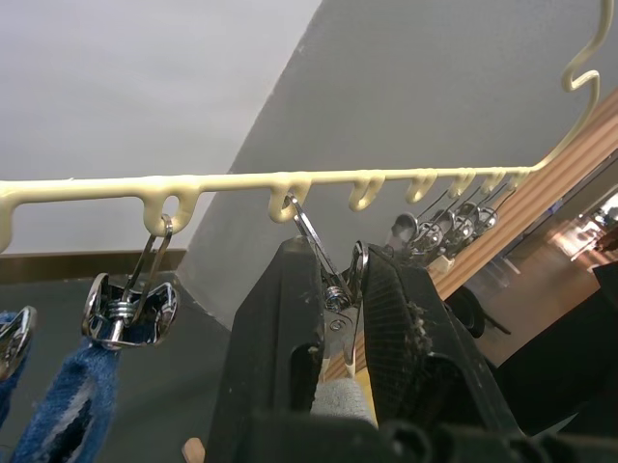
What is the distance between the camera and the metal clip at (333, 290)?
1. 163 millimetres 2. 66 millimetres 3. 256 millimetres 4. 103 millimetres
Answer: 4. 103 millimetres
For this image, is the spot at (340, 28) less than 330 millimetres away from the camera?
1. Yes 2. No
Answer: 2. No
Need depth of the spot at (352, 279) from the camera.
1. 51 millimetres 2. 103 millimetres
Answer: 2. 103 millimetres
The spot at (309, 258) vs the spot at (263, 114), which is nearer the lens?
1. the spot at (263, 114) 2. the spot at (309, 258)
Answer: 2. the spot at (309, 258)
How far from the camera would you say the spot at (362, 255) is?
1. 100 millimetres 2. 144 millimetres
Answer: 1. 100 millimetres
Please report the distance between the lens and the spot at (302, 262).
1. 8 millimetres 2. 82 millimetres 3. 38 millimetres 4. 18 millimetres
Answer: 2. 82 millimetres
